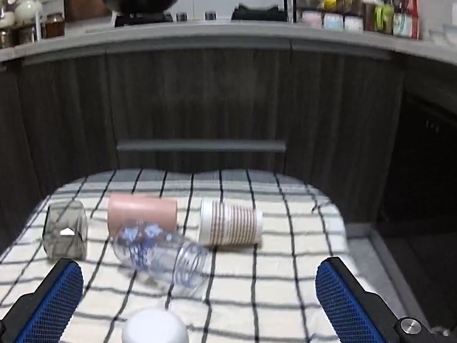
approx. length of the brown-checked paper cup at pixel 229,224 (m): 0.095
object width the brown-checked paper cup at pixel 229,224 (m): 0.062
